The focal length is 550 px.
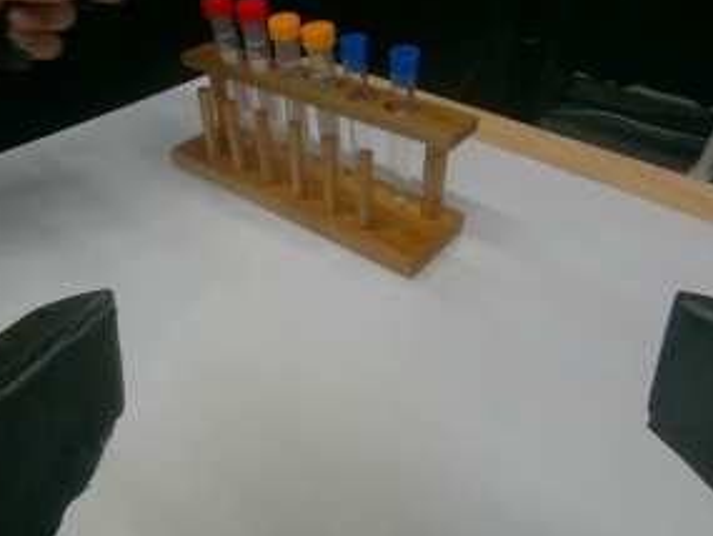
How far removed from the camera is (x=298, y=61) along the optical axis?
37.4 centimetres

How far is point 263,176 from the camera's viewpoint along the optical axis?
404mm

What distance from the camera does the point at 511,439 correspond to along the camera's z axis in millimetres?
263

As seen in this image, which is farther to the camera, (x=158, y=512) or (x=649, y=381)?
(x=649, y=381)

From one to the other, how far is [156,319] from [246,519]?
5.52 inches

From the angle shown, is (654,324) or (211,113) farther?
(211,113)

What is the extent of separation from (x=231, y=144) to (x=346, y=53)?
0.398ft

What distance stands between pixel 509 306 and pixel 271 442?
163 millimetres

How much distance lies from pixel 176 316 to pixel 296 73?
184mm

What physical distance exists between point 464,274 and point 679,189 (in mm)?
242

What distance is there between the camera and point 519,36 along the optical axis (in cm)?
156.7

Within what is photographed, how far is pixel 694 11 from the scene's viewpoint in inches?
71.81

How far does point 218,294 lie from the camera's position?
33.8 centimetres

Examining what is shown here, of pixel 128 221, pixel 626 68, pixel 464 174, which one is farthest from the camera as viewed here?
pixel 626 68

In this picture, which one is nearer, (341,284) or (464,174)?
(341,284)

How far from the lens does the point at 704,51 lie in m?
1.87

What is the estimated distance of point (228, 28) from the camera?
38.1cm

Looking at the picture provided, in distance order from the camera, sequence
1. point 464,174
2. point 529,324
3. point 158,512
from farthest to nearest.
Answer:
point 464,174 > point 529,324 > point 158,512

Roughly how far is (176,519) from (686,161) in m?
1.87

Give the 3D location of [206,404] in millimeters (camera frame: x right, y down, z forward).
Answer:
(-78, 70, 275)

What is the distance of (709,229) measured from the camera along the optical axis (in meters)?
0.39

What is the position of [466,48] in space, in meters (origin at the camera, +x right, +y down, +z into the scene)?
(0.305, -0.614, 1.553)

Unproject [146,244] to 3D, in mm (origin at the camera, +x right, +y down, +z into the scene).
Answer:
(-148, -17, 375)
